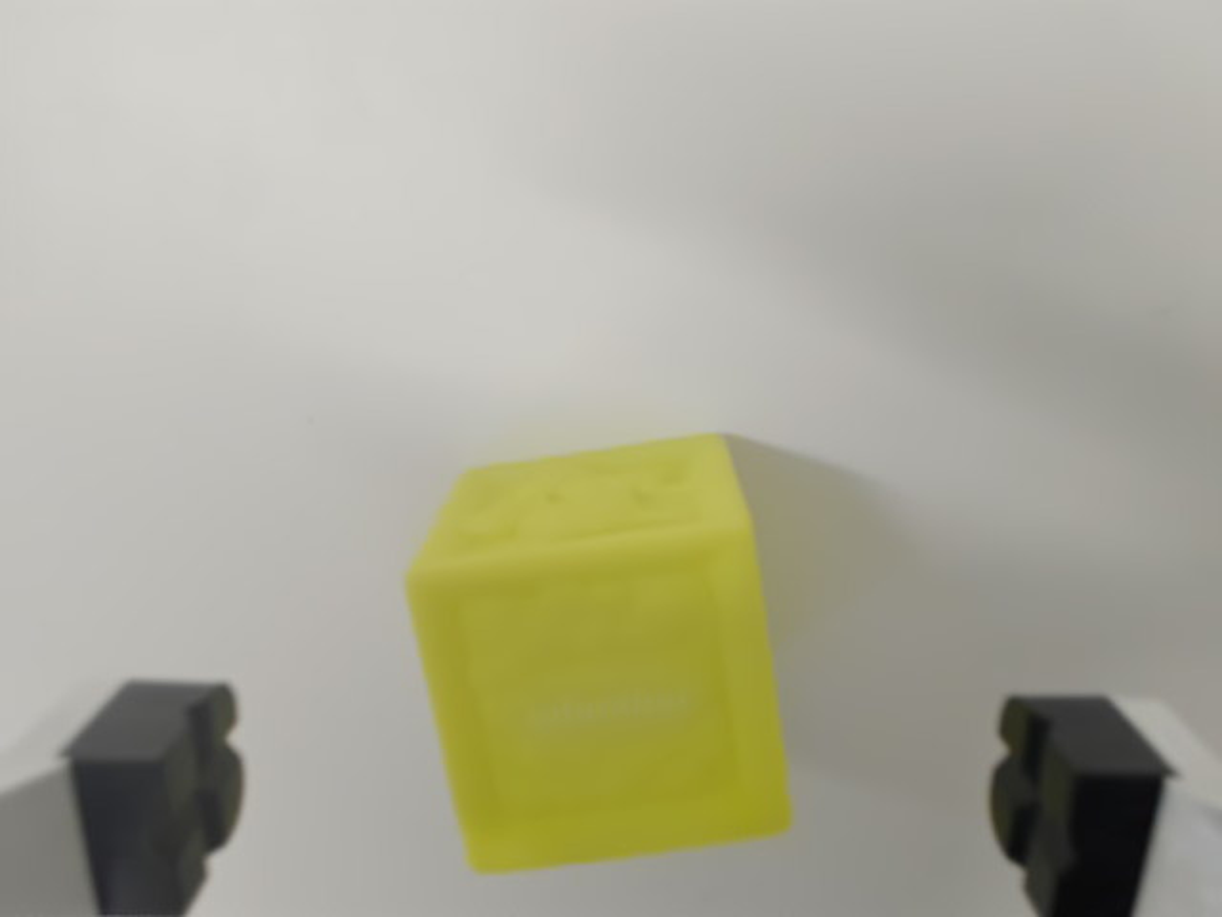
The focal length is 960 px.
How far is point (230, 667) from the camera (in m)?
0.203
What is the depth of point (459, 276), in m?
0.182
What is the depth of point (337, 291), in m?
0.183
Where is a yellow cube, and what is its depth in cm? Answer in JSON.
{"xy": [583, 587], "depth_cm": 14.5}
